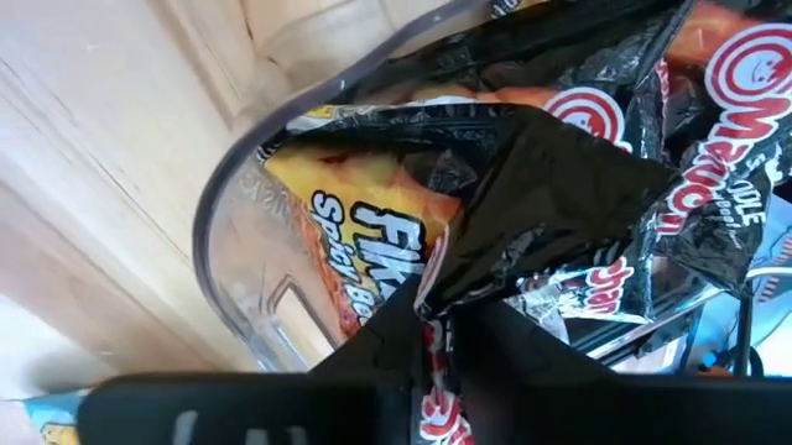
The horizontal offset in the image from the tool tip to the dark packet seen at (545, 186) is 0.017 m right.
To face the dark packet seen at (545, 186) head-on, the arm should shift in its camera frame up.
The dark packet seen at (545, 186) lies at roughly 0.077 m from the camera.
